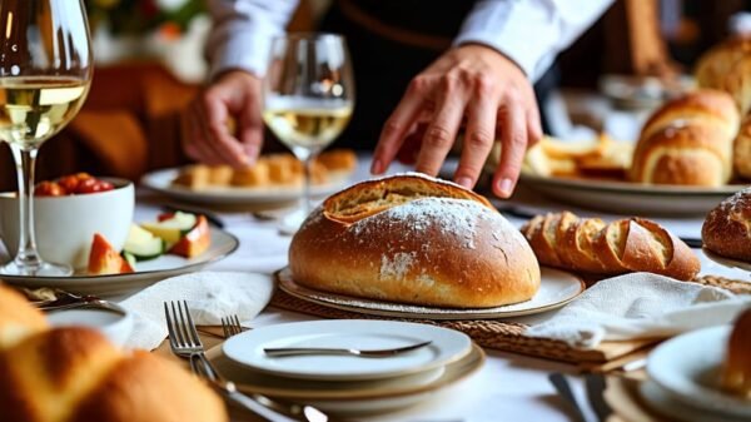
Need depth of the white ceramic dish at pixel (542, 302) from the camera. Tell me briefly.
Answer:
Approximately 136 cm.
depth from camera for the second wine glass at pixel (308, 99)
Tell me briefly.
Answer:
Somewhere near 195 cm.
In the real world, how long is the round loaf of bread at pixel (414, 247)? Answer in a sentence.
Answer:
I make the round loaf of bread at pixel (414, 247) about 20 cm.
